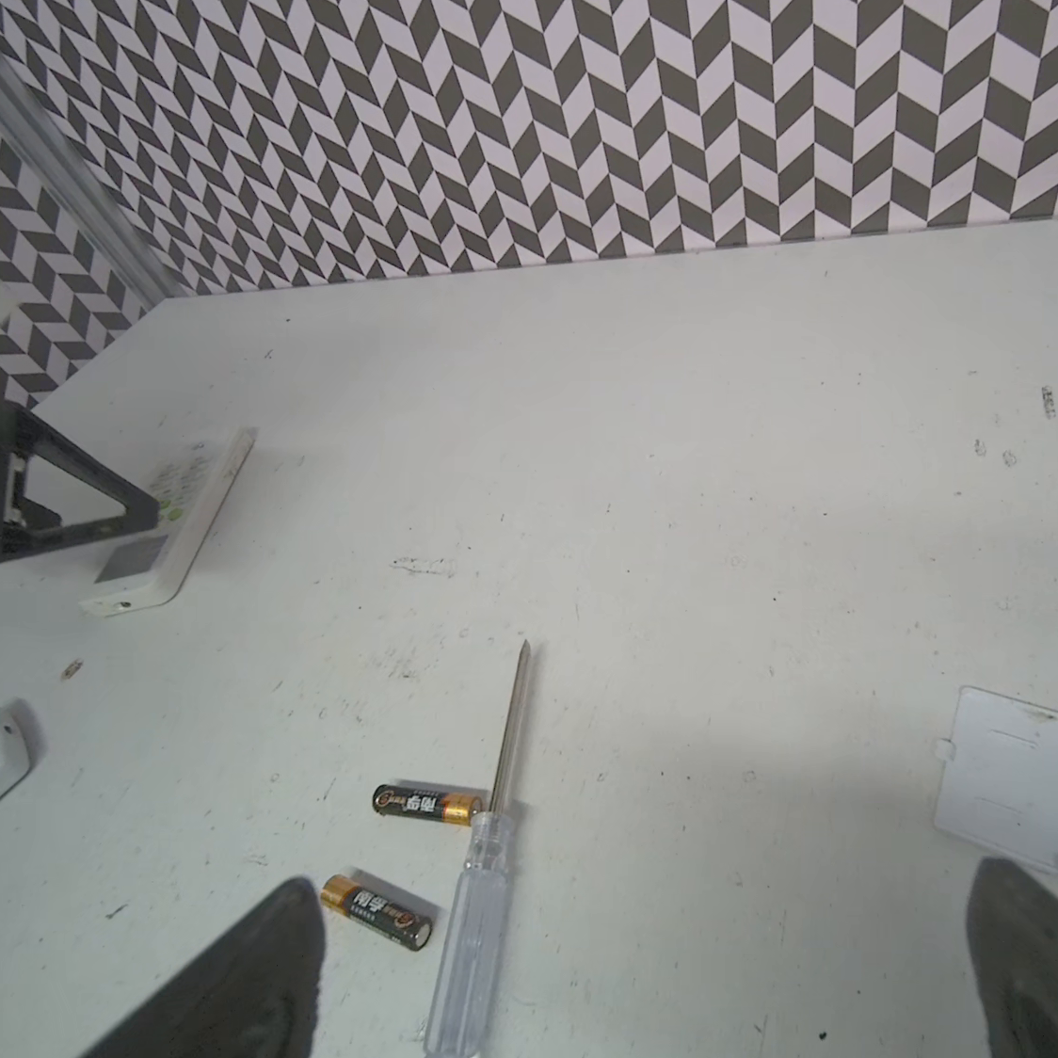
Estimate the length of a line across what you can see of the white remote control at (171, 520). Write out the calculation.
Physical span ≈ 13.2 cm
Endpoints: (120, 613), (216, 441)
Apparent span = √((216 − 120)² + (613 − 441)²) = 197 px
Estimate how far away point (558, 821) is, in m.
0.226
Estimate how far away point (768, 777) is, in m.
0.219
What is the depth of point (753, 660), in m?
0.248
